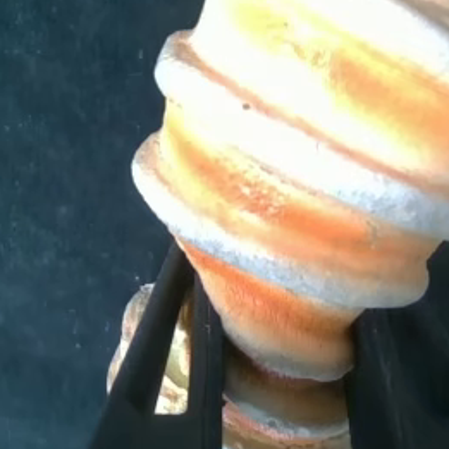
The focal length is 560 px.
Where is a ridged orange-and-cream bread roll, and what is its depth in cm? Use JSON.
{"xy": [351, 109], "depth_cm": 7.6}
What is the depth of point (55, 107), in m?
0.114
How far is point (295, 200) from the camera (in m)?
0.081
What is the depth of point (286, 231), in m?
0.082
